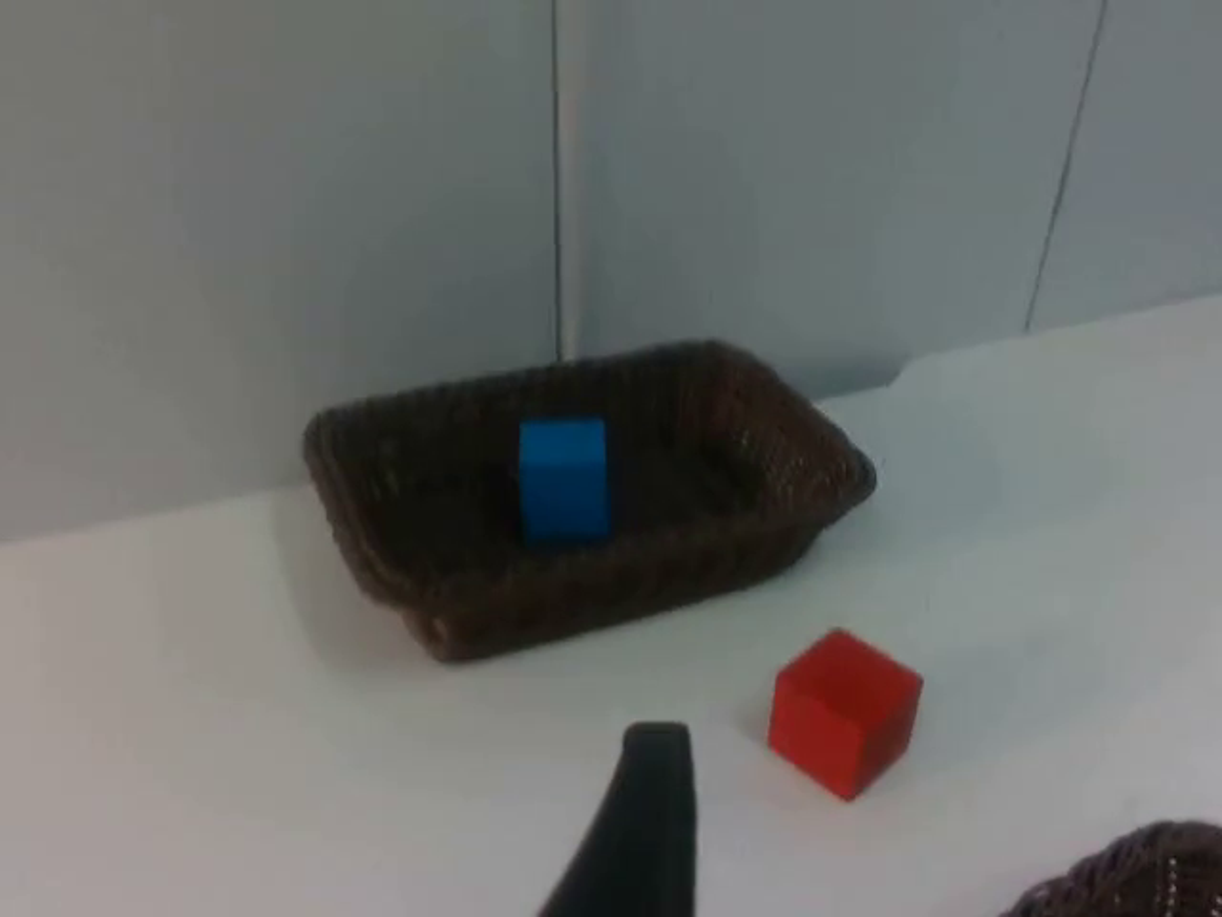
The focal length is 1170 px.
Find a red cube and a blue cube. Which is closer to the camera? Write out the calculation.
Red cube: at (846, 702), depth ≈ 53.3 cm
Blue cube: at (562, 453), depth ≈ 65.1 cm
Depths: 53.3 < 65.1
Closer: red cube
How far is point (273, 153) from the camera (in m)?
0.626
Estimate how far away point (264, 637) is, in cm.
62.9
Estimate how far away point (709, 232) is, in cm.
76.6
